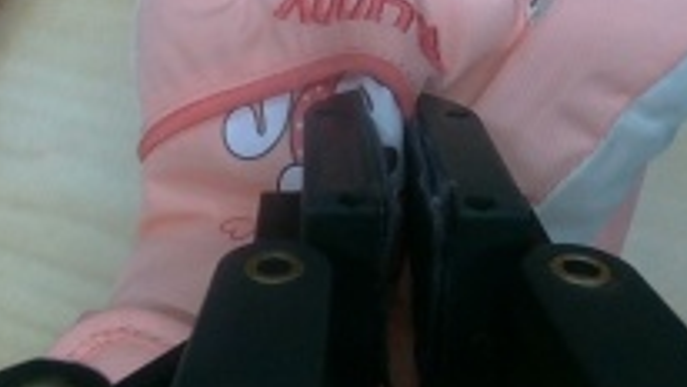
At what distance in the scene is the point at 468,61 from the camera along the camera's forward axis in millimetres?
113

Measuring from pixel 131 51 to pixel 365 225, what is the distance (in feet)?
0.535

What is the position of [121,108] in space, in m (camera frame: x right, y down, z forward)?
(-0.066, -0.025, 0.210)

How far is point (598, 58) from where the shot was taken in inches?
4.18

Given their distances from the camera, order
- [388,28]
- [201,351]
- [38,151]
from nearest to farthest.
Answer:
[201,351] → [388,28] → [38,151]

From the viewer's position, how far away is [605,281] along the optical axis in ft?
0.232

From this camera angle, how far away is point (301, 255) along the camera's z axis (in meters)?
0.073

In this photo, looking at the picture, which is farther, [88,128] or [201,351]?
[88,128]

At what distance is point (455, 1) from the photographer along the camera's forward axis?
111mm

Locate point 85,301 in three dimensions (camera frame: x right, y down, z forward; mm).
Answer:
(-67, 28, 189)

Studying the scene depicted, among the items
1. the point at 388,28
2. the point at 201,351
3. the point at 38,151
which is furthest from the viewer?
the point at 38,151

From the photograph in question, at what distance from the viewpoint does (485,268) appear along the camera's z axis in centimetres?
7.7

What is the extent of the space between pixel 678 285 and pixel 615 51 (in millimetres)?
117

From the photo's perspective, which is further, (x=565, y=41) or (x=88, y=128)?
(x=88, y=128)

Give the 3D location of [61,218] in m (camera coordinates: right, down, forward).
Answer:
(-0.077, 0.007, 0.197)

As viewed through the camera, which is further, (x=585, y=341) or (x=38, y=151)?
(x=38, y=151)

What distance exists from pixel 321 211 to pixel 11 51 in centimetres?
17.7

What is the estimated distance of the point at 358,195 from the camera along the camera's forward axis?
0.259ft

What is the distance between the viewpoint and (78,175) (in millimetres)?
202

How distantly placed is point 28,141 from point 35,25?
0.134 feet

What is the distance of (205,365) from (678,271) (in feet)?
0.575

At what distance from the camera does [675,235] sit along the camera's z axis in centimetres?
20.6
